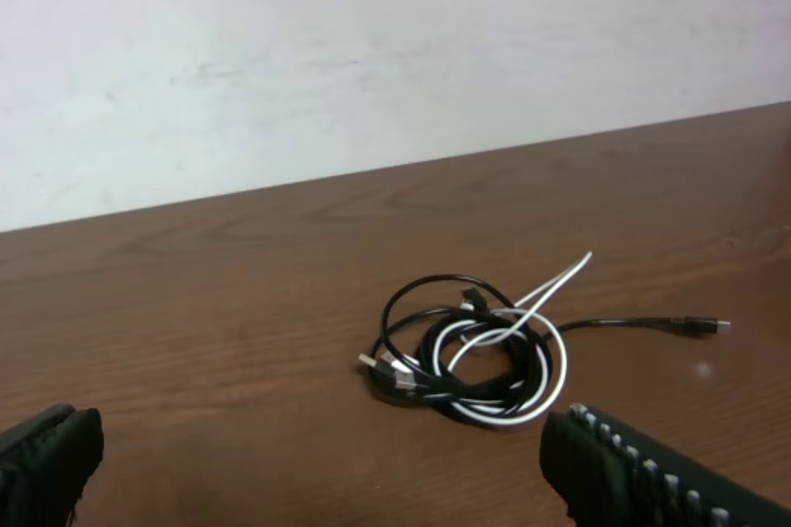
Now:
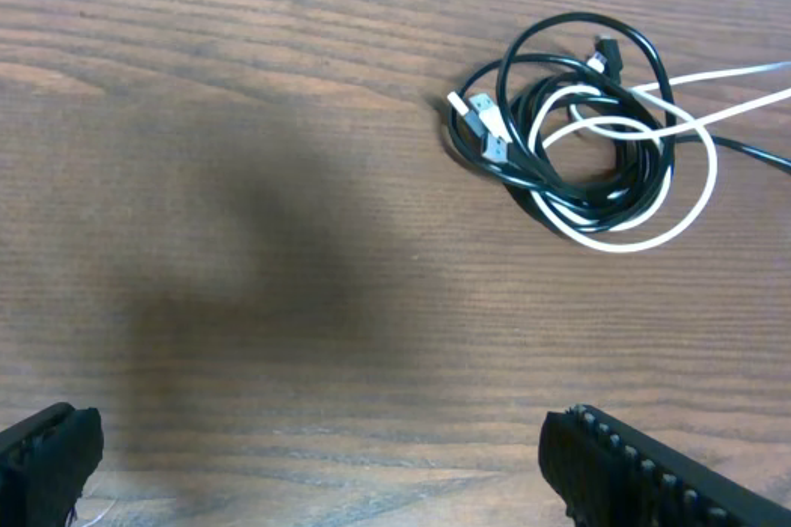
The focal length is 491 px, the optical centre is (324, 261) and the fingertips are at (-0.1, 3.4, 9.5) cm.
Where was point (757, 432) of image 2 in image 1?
out of view
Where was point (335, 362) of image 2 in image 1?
out of view
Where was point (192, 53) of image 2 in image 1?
[171, 392]
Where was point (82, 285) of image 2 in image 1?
out of view
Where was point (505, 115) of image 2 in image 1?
[401, 355]
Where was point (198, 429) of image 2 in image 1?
out of view
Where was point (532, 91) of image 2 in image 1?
[425, 337]
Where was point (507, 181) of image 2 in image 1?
[427, 400]
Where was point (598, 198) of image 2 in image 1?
[502, 389]
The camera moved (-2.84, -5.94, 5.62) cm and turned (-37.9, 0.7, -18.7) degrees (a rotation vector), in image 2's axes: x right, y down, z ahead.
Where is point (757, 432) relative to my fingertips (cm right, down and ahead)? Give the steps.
In image 1: out of view, so can't triangulate
Depth by eye ≈ 23.1 cm
Right of the camera ≈ 20.6 cm
Down from the camera ≈ 8.2 cm
Offset = (right, down, depth) − fingertips = (20.6, 8.2, 23.1) − (-0.1, 3.4, 9.5) = (20.7, 4.8, 13.6) cm
Would the fingertips close on that exact spot? no
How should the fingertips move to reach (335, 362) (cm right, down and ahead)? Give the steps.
In image 1: out of view, so can't triangulate
Depth by eye ≈ 21.2 cm
Right of the camera = (x − centre x) × depth / focal length = (335 − 324) × 21.2 / 491 = 0.5 cm
Down from the camera = (y − centre y) × depth / focal length = (362 − 261) × 21.2 / 491 = 4.4 cm
Offset = (right, down, depth) − fingertips = (0.5, 4.4, 21.2) − (-0.1, 3.4, 9.5) = (0.6, 1.0, 11.7) cm
Would the fingertips close on that exact spot? no
